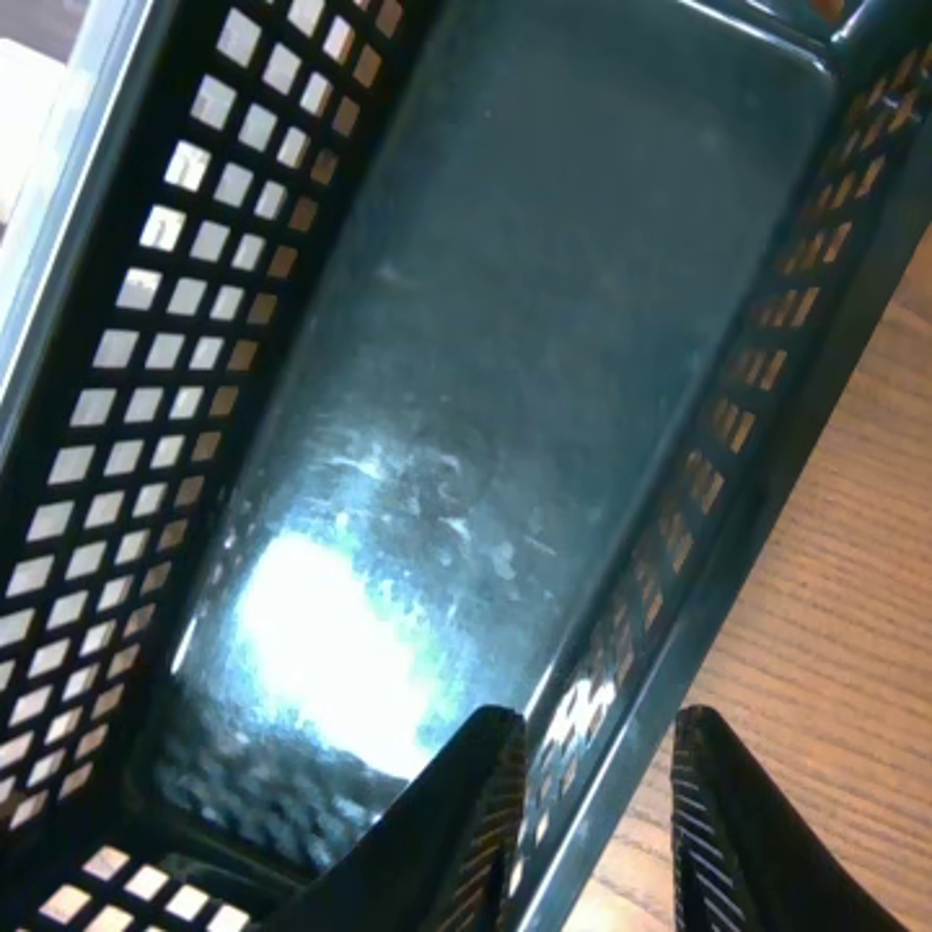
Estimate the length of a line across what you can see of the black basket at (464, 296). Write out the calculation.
Actual size ≈ 12.9 cm
Opposite edges: (37, 315), (739, 582)
Size in pixels = sqrt((739 - 37)^2 + (582 - 315)^2) = 751 px
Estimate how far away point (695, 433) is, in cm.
21.6
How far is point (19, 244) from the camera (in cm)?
14.1
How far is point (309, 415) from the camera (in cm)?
22.7
